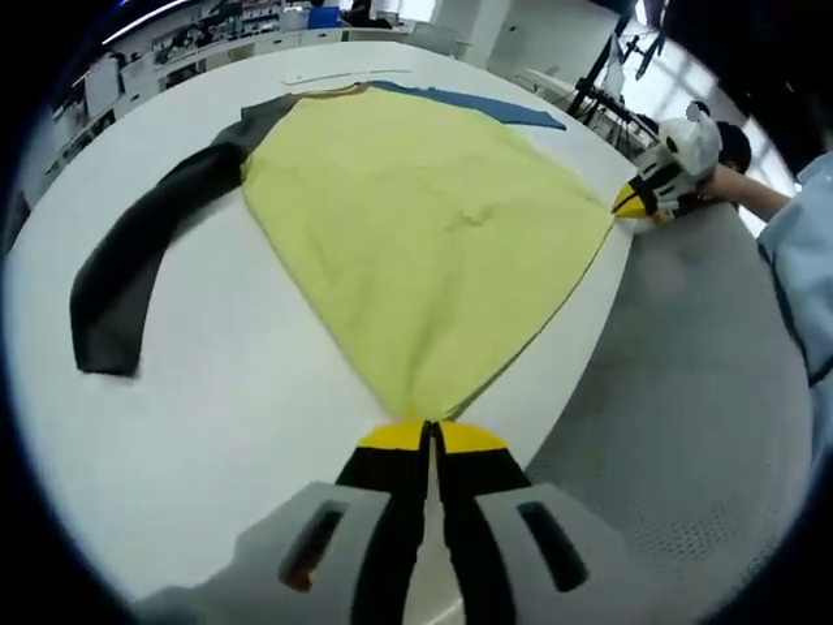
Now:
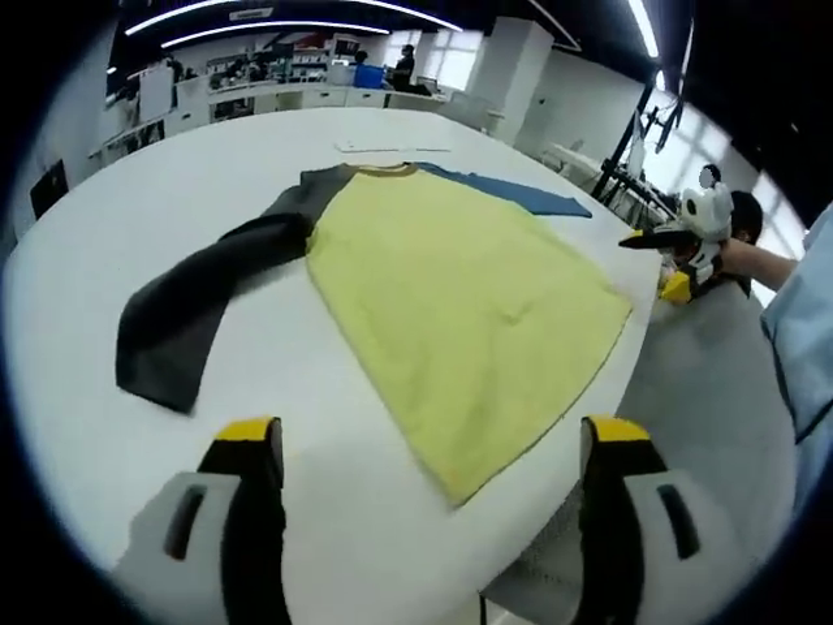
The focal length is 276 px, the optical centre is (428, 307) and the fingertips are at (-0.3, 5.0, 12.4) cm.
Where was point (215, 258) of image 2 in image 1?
[150, 203]
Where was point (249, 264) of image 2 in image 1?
[184, 204]
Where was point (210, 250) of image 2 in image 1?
[146, 197]
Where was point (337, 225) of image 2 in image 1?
[278, 153]
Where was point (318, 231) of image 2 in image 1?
[253, 157]
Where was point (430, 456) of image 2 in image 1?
[381, 383]
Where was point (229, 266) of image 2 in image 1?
[165, 209]
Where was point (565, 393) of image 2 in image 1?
[542, 305]
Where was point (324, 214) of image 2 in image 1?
[263, 142]
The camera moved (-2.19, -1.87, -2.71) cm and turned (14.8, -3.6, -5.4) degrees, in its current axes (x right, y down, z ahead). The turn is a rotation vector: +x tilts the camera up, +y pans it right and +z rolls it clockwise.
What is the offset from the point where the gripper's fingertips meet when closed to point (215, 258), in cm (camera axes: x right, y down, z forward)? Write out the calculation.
Match in image 1: (150, 203)
Lens distortion: too large to triangulate
Depth by eye ≈ 15.7 cm
Right of the camera ≈ -15.8 cm
Down from the camera ≈ -3.6 cm
From the fingertips = (right, down, depth) - fingertips = (-15.8, -3.6, 15.7) - (-0.3, 5.0, 12.4) = (-15.5, -8.6, 3.3) cm
Would closing now pinch that exact spot? no
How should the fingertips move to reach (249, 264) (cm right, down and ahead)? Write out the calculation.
Match in image 1: (184, 204)
Lens distortion: too large to triangulate
Depth by eye ≈ 18.5 cm
Right of the camera ≈ -14.3 cm
Down from the camera ≈ -3.4 cm
From the fingertips = (right, down, depth) - fingertips = (-14.3, -3.4, 18.5) - (-0.3, 5.0, 12.4) = (-14.0, -8.4, 6.1) cm
Would closing now pinch that exact spot? no
